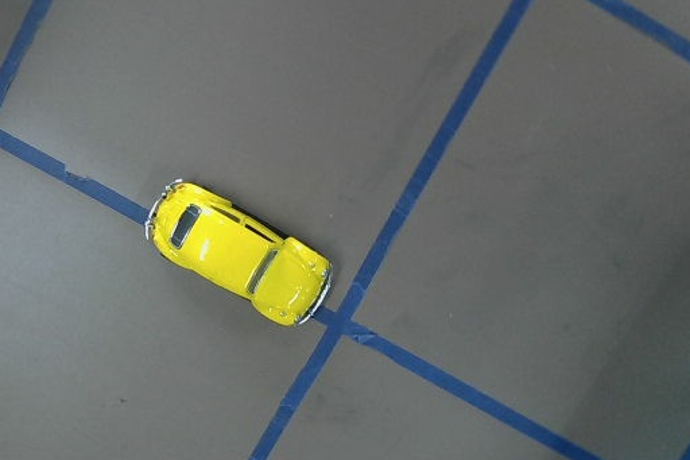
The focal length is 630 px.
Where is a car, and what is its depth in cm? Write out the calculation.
Position in the image: (193, 224)
Opposite edges: (155, 204), (321, 301)
Apparent size = √((321 - 155)² + (301 - 204)²) = 192 px
Physical size ≈ 11.4 cm
Depth = focal length × physical size / apparent size = 630 × 11.4 / 192 = 37.4 cm
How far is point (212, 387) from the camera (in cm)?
39.6
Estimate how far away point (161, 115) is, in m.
0.38
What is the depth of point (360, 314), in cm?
38.9
